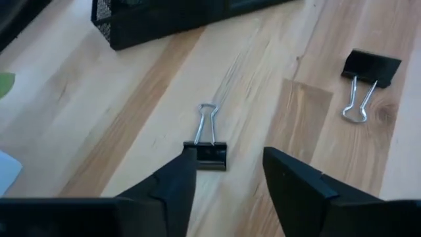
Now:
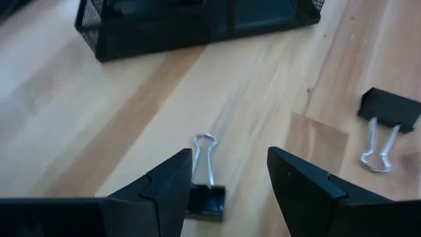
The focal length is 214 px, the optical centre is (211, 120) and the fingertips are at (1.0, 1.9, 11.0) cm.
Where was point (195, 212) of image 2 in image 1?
[202, 162]
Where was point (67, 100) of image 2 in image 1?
[91, 86]
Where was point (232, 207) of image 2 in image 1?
[233, 158]
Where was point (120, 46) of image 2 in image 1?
[130, 34]
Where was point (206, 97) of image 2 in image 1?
[208, 71]
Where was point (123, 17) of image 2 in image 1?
[129, 7]
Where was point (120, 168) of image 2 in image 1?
[141, 135]
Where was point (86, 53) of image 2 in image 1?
[102, 44]
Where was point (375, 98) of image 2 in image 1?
[356, 59]
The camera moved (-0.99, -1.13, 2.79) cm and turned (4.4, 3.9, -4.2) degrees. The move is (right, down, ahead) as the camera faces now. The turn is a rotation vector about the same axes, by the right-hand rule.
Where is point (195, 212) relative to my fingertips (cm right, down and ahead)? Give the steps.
Same point in image 1: (202, 162)
Lens distortion: small
Without the rotation = (202, 162) rotated by (-4.4, -3.9, 4.2) degrees = (183, 178)
Parallax in y = 178 - 212 = -34 px
Pixels from centre = 178 - 120 = 58 px
Depth = (focal length · move down - pixels from centre · move ahead) / parallax = (214 · (-1.13) - 58 · 2.79) / (-34) = (-241.82 - 161.82) / (-34) = -403.64 / (-34) = 11.9 cm
Right of the camera = (x - centre x) · depth / focal length = (195 - 211) · 11.9 / 214 = -0.9 cm
Down from the camera = (y - centre y) · depth / focal length = (212 - 120) · 11.9 / 214 = 5.1 cm
From the fingertips = (right, down, depth) - fingertips = (-0.9, 5.1, 11.9) - (1.0, 1.9, 11.0) = (-1.9, 3.2, 0.9) cm
Between the fingers? no
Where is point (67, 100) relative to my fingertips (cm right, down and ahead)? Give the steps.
Same point in image 1: (91, 86)
Lens distortion: small
Without the rotation = (91, 86) rotated by (-4.4, -3.9, 4.2) degrees = (75, 92)
Parallax in x = 75 - 67 = 8 px, too small to triangulate
Depth by eye ≈ 17.7 cm
Right of the camera ≈ -12.1 cm
Down from the camera ≈ -1.7 cm
From the fingertips = (right, down, depth) - fingertips = (-12.1, -1.7, 17.7) - (1.0, 1.9, 11.0) = (-13.1, -3.6, 6.7) cm
Between the fingers? no
